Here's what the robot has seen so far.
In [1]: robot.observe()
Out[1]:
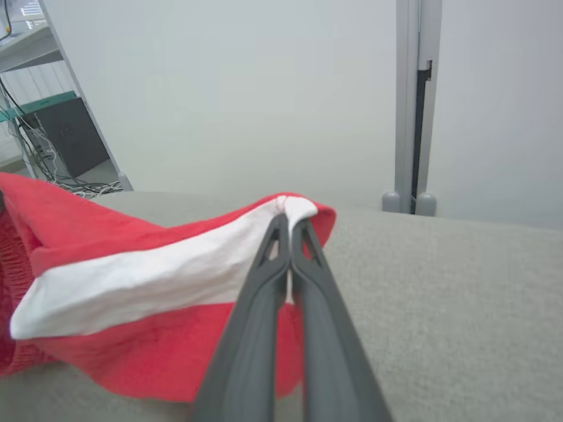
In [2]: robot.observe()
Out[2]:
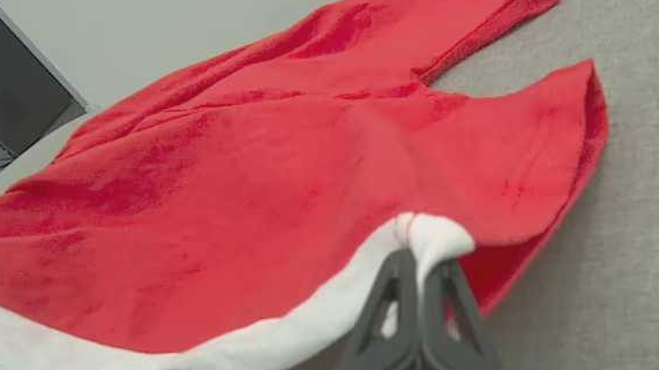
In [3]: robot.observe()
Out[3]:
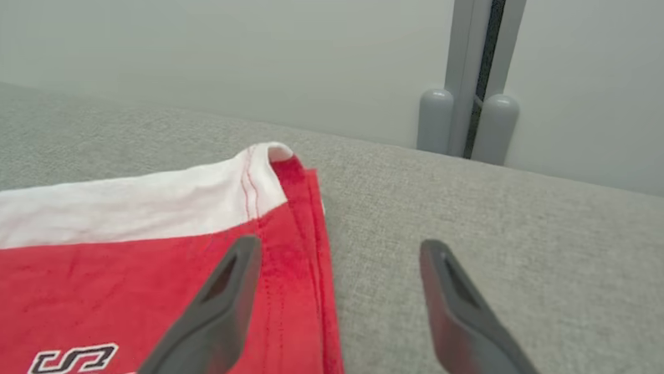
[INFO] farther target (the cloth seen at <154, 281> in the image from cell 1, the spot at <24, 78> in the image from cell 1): The spot at <24, 78> in the image from cell 1
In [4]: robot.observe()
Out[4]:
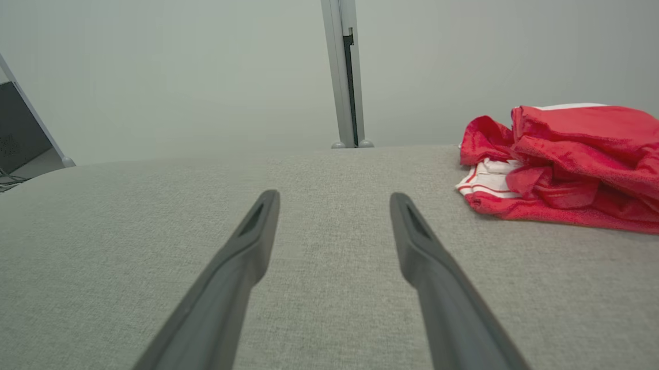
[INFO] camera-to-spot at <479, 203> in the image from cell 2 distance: 17.5 centimeters
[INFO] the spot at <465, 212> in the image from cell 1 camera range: 56.7 centimeters
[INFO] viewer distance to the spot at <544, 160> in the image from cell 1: 45.8 centimeters
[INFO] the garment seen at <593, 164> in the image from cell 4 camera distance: 20.4 centimeters
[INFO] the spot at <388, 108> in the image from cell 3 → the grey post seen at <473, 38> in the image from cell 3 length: 12.1 centimeters
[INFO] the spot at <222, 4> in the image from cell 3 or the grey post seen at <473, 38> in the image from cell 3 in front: The grey post seen at <473, 38> in the image from cell 3
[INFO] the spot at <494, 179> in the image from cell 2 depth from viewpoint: 18.4 centimeters
